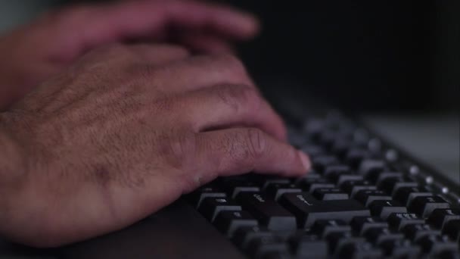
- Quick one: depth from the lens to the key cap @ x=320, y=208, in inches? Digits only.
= 12.8
